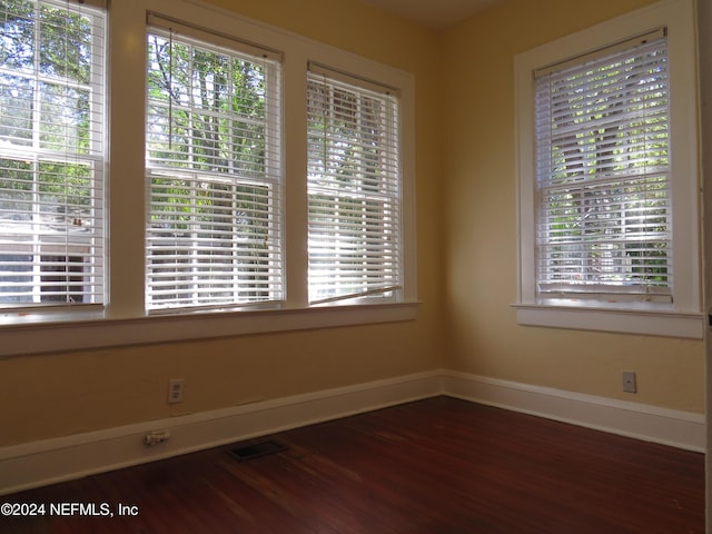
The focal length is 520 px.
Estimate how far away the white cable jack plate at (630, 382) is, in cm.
298.6
